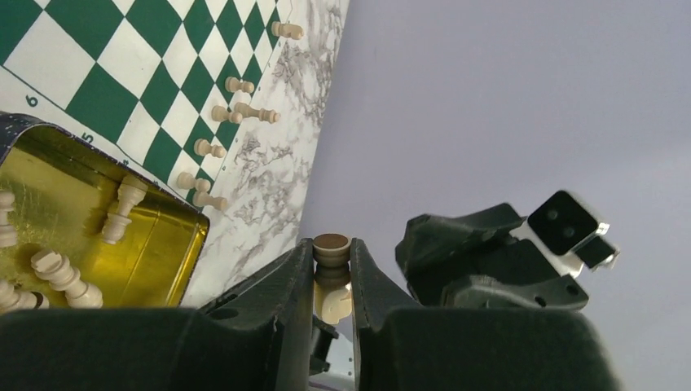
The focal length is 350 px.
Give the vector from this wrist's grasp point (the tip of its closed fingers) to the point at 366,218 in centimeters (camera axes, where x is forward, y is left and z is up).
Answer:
(65.7, -4.7, -2.5)

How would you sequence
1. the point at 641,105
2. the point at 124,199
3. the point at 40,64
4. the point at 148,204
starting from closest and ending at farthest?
the point at 40,64
the point at 124,199
the point at 148,204
the point at 641,105

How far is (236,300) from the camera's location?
0.267 feet

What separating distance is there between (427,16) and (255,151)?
0.52 meters

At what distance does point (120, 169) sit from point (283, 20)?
338 mm

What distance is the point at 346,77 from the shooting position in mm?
784

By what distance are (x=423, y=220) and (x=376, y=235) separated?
23.94 inches

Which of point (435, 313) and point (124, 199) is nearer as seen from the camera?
point (435, 313)

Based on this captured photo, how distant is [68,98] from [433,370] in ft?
0.83

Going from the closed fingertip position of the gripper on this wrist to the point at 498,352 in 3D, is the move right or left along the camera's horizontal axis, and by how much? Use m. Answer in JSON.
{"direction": "right", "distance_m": 0.021}

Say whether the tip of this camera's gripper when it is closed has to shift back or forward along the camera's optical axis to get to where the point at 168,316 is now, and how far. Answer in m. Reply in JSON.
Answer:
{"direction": "back", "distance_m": 0.115}

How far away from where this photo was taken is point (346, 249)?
135 mm

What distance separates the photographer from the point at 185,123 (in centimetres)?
31.2

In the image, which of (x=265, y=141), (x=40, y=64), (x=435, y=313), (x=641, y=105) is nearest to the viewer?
(x=435, y=313)

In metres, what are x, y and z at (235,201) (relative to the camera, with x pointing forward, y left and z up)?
(0.450, 0.145, -0.002)

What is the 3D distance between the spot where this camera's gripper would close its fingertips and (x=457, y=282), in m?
0.08

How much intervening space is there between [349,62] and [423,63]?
16.0cm

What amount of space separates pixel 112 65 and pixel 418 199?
2.111 ft

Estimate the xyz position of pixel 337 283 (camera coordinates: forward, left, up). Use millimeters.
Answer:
(140, 4, -33)

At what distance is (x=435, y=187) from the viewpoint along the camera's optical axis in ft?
2.55

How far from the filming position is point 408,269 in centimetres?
24.5

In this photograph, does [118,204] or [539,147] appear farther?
[539,147]

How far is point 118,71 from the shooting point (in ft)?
0.76

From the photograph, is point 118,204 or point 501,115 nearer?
point 118,204

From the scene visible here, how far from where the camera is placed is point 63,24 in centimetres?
19.1

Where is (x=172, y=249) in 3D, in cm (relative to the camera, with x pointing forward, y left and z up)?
(28.8, 14.5, -4.1)

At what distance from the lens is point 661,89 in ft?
2.26
